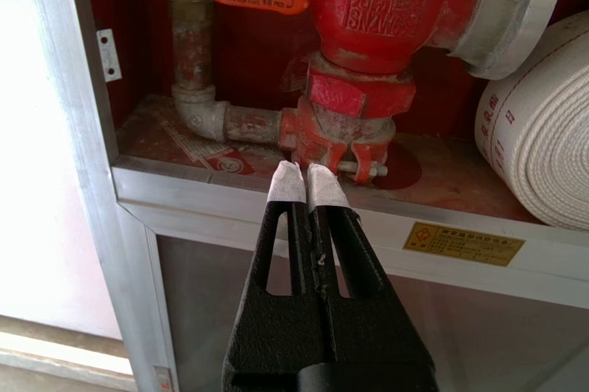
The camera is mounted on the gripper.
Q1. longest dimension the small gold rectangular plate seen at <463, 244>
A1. 3.7 in

